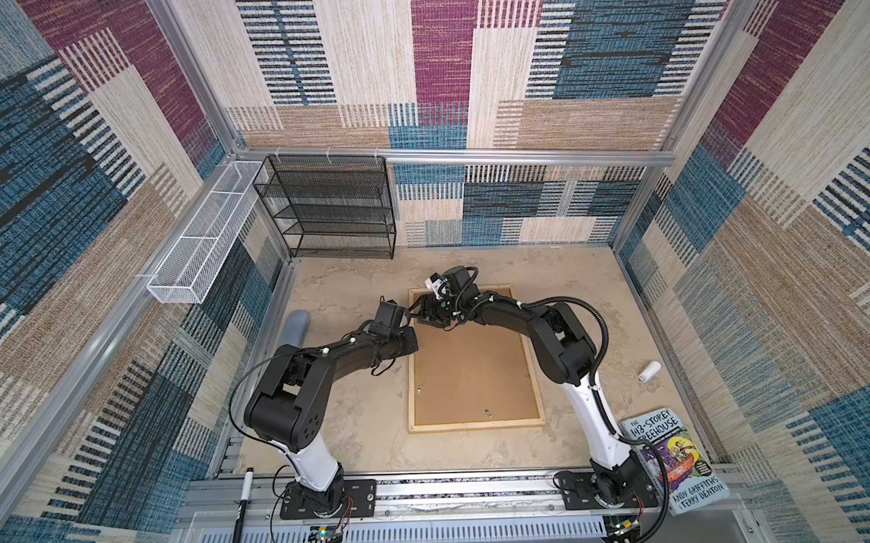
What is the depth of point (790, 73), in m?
0.642
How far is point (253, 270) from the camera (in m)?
1.057
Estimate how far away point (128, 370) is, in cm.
62.7
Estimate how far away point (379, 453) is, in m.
0.814
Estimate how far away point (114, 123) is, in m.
0.607
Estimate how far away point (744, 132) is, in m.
0.738
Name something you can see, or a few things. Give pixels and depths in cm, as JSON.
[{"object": "aluminium base rail", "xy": [209, 510], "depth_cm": 73.9}, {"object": "black wire mesh shelf", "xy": [323, 207], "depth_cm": 113.0}, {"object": "white wire mesh basket", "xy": [190, 271], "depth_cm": 72.0}, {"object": "small white cylinder", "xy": [653, 368], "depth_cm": 90.9}, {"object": "colourful treehouse book", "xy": [693, 482], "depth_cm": 74.4}]
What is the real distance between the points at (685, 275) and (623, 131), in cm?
43.0
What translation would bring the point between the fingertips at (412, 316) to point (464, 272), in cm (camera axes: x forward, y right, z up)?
-14.0, 14.1, 12.5
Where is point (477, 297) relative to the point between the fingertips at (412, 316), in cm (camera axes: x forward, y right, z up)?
-16.6, 17.2, 6.4
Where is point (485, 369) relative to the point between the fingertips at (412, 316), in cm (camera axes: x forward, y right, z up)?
-6.3, 20.3, -13.8
